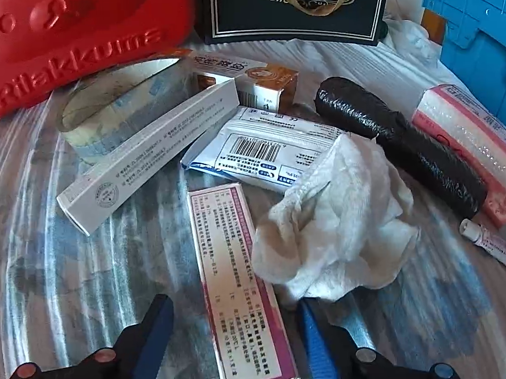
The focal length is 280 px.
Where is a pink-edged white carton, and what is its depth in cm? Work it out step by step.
Location: (240, 282)
Edge pixels: (208, 314), (273, 294)
Span in the image = √((273 - 208)² + (314 - 294)²) = 68 px
True span ≈ 2.7 cm
Distance = focal length · true span / span in the image = 280 · 2.7 / 68 = 11.1 cm
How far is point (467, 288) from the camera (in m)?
0.122
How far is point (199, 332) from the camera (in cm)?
11.8
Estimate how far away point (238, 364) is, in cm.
9.6
